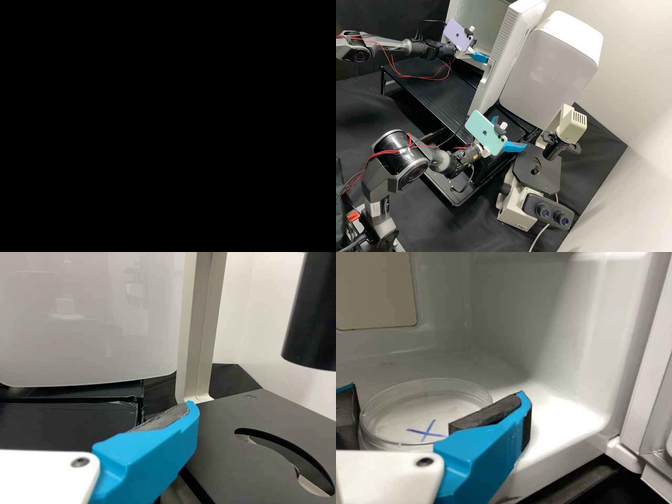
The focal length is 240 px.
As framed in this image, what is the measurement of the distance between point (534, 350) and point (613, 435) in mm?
112

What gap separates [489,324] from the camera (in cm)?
32.4

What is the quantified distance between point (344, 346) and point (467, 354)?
157 millimetres

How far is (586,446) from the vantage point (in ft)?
0.630

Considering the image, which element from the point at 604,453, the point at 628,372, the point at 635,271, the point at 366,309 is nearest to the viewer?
the point at 635,271

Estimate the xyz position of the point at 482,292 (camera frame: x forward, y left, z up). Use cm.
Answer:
(32.6, 2.7, 11.6)

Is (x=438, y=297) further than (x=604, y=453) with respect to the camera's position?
Yes

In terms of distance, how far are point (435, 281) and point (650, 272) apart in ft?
0.900

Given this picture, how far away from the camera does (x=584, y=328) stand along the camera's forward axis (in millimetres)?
194

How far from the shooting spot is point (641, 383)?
0.175 m

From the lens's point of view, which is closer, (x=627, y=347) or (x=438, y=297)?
(x=627, y=347)

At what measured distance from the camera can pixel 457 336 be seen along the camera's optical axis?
14.75 inches

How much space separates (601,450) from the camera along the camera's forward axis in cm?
21.0

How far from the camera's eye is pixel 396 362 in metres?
0.308

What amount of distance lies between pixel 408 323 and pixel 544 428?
251 mm

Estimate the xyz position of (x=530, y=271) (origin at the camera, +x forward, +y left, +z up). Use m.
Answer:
(0.235, -0.028, 0.103)

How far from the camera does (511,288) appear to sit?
268 mm

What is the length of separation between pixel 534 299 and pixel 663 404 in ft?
0.479

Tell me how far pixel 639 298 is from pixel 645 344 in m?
0.033

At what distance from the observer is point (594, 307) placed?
0.182 meters

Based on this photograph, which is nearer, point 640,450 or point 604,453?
point 640,450

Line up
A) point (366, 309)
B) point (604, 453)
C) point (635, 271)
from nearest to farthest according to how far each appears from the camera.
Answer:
point (635, 271) → point (604, 453) → point (366, 309)

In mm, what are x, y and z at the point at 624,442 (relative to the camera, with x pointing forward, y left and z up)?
(201, -104, -56)
